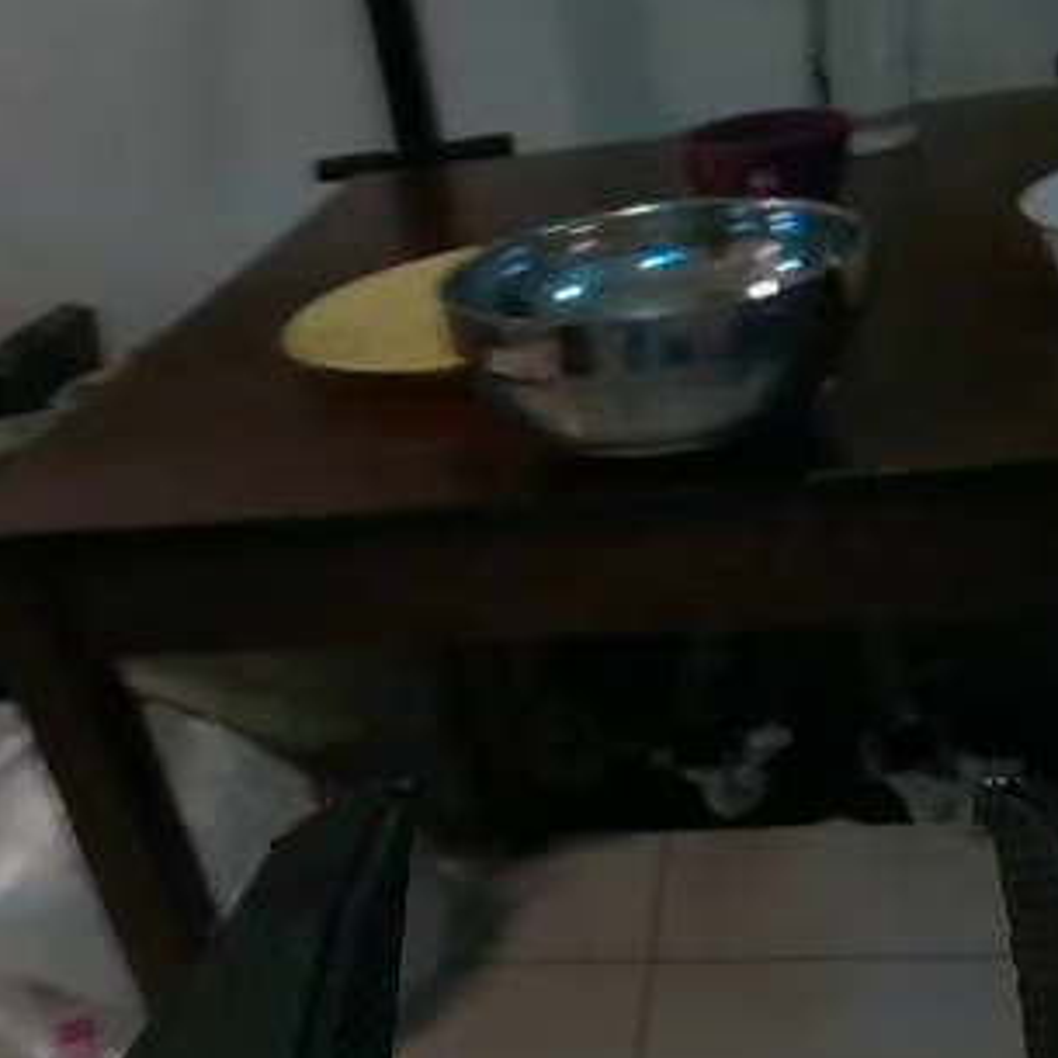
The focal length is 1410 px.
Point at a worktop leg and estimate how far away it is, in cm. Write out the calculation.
Position in the image: (88, 719)
Endpoints: (59, 795), (155, 754)
Apparent size = √((155 - 59)² + (795 - 754)²) = 104 px
Actual size ≈ 4.7 cm
Depth = focal length · actual size / apparent size = 1410 · 4.7 / 104 = 63.7 cm
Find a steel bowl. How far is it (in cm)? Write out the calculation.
Position in the image: (636, 331)
Endpoints: (452, 326), (848, 326)
Apparent size = 848 - 452 = 396 px
Actual size ≈ 14.0 cm
Depth = focal length · actual size / apparent size = 1410 · 14.0 / 396 = 49.8 cm
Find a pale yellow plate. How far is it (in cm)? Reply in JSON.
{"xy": [383, 327], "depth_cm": 70.6}
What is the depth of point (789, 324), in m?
0.47
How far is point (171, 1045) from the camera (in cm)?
7.9
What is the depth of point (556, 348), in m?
0.48
